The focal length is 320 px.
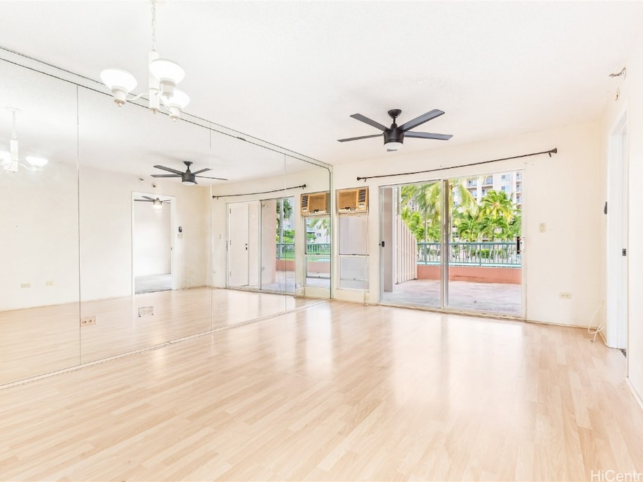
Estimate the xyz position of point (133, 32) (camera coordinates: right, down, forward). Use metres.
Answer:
(-1.38, -1.54, 2.32)

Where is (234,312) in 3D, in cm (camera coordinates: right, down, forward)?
(-129, 106, 470)

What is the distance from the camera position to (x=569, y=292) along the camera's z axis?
4322mm

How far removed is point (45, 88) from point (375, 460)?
3.97 metres

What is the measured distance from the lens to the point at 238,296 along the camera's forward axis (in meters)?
5.01

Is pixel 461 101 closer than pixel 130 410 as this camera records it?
No

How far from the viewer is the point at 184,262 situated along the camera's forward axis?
420 centimetres

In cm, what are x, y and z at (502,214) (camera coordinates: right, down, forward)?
(503, -74, 876)

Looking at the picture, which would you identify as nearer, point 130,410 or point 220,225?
point 130,410

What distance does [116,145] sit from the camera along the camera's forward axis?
3.56 m

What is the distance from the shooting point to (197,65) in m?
2.78

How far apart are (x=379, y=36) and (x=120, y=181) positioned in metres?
3.05

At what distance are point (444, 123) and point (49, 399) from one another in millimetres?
4888

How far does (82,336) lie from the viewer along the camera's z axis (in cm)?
312

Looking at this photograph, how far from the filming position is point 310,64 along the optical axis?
9.09ft

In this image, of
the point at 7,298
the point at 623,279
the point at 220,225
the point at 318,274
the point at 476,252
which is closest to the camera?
the point at 7,298

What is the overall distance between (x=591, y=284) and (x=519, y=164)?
189cm

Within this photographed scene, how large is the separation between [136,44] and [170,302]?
9.42 ft

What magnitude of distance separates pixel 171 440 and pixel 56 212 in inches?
96.2

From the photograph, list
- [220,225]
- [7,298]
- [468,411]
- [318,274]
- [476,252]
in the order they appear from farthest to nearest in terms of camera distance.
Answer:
[476,252], [318,274], [220,225], [7,298], [468,411]

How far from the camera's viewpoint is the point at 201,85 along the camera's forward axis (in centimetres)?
314

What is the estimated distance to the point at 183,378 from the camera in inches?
105

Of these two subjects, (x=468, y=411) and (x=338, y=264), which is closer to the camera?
(x=468, y=411)
